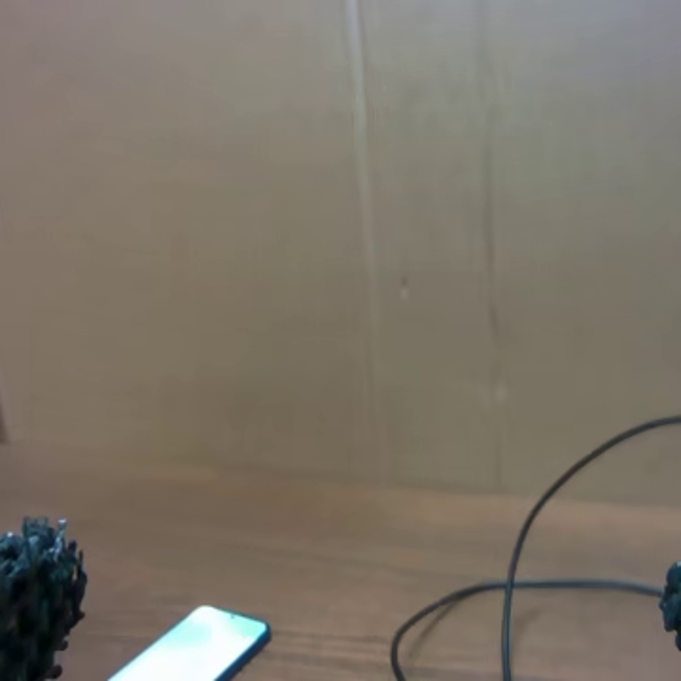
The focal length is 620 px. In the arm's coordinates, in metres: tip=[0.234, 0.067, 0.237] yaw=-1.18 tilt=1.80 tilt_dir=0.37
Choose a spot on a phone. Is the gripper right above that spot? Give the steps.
Phone: pixel (207, 649)
Going straight down, the gripper lands: below the image
Gap right in the image ~ -0.157 m
Gap up in the image ~ 0.302 m
Image right, in the arm's axes = (cos(yaw), sin(yaw)) = (cos(-1.18), sin(-1.18)) = (0.381, -0.925)
Image up, in the arm's axes = (-sin(yaw), cos(yaw)) = (0.925, 0.381)
Move = gap right * image right + gap up * image up = -0.157 * (0.381, -0.925) + 0.302 * (0.925, 0.381) = (0.220, 0.260) m
New position = tip + move = (0.234, 0.067) + (0.220, 0.260) = (0.454, 0.327) m
Distance to move = sqrt(0.220**2 + 0.260**2) = 0.341 m
Lined up (within 0.02 m)? 0.341 >= 0.02, so no
